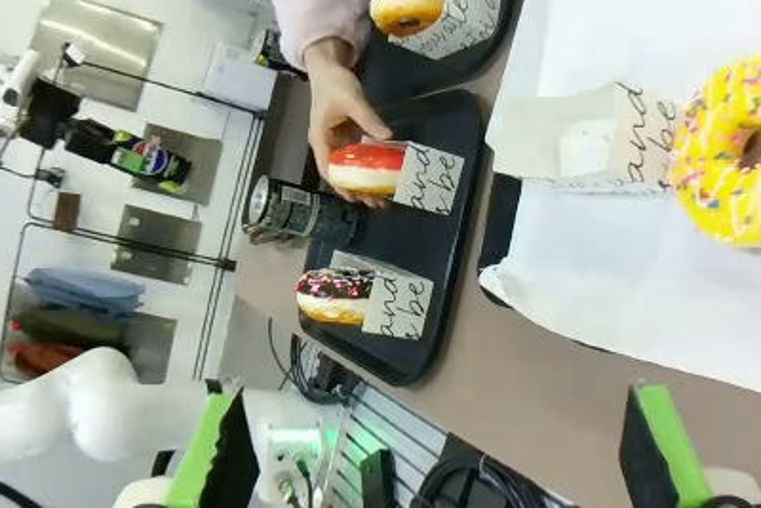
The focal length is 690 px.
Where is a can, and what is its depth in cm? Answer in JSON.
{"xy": [282, 206], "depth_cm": 69.3}
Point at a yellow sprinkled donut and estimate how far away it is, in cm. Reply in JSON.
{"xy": [750, 164], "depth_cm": 29.1}
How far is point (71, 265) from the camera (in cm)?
359.3
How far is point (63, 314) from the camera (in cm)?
356.4
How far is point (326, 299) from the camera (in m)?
0.588
